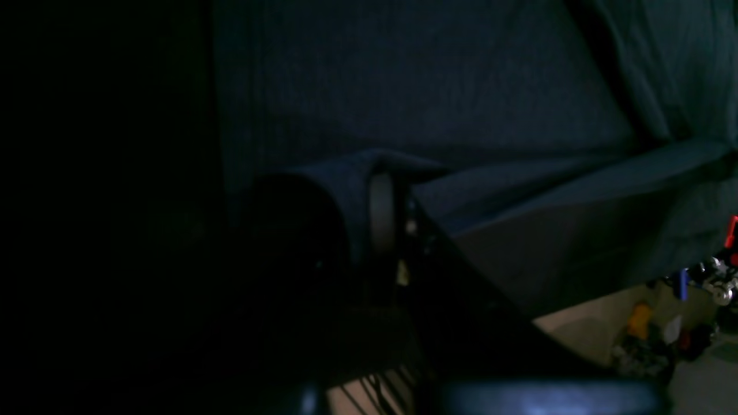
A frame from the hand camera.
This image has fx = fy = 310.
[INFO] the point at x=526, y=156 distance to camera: 0.222 metres
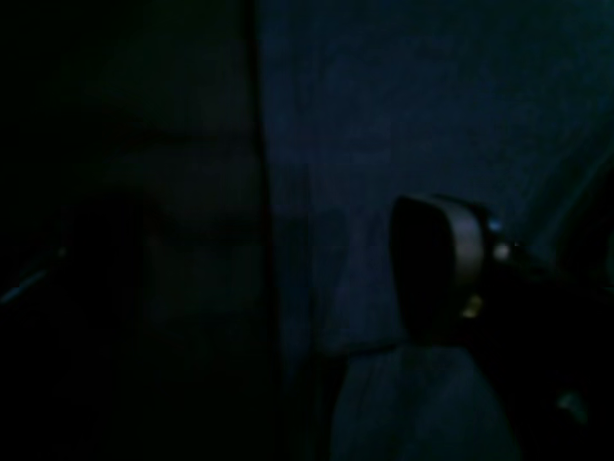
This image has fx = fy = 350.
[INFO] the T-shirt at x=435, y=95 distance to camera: 0.149 metres
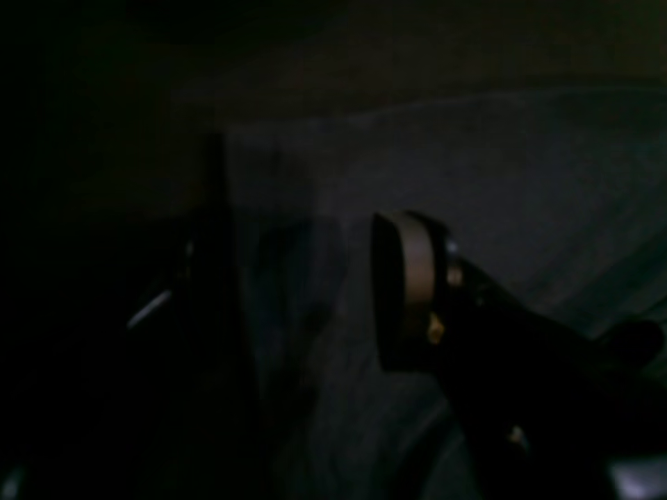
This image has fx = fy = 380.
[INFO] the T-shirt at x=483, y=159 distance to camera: 0.159 metres
